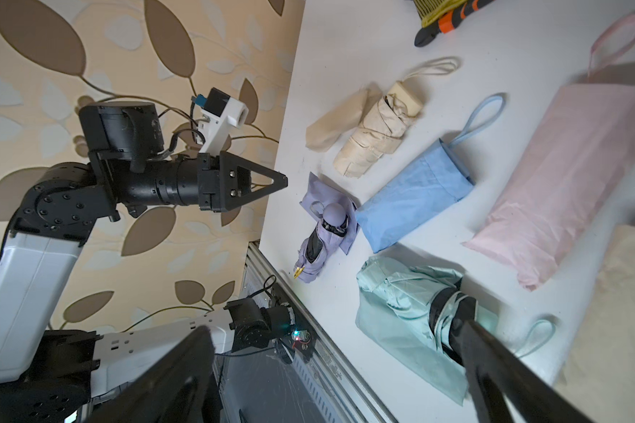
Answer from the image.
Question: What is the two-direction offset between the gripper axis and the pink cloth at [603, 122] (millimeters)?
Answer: 215 millimeters right and 56 millimeters up

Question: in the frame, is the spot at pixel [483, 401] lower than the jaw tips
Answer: yes

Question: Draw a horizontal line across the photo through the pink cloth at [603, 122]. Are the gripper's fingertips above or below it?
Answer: below

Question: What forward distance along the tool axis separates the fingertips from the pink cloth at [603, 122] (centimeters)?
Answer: 13.6 centimeters

